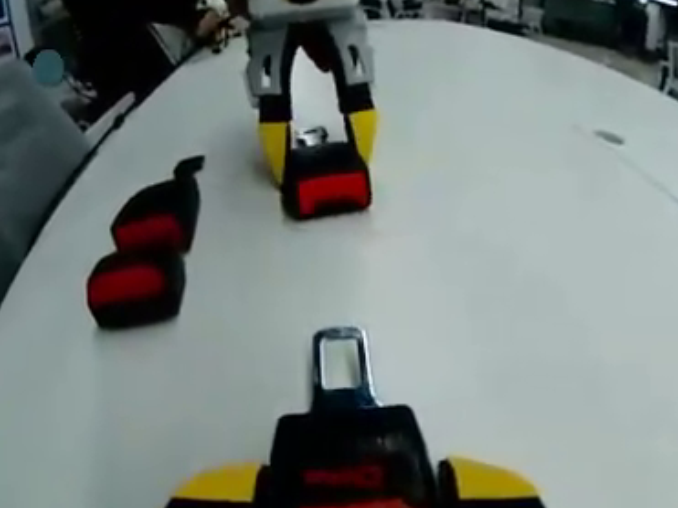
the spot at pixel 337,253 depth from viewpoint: 21.5 cm.
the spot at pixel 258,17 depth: 21.8 cm.
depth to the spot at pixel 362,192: 23.3 cm.
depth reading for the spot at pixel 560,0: 392.6 cm.
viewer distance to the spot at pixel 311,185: 22.8 cm.
